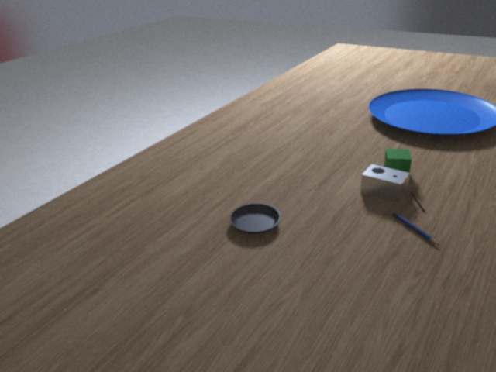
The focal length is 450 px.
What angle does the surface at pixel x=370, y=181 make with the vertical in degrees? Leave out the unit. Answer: 0
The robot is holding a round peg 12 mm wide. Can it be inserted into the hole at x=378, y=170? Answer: yes
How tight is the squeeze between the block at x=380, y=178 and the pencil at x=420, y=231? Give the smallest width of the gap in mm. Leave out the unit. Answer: 38
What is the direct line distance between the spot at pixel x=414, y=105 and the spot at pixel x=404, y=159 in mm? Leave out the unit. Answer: 362
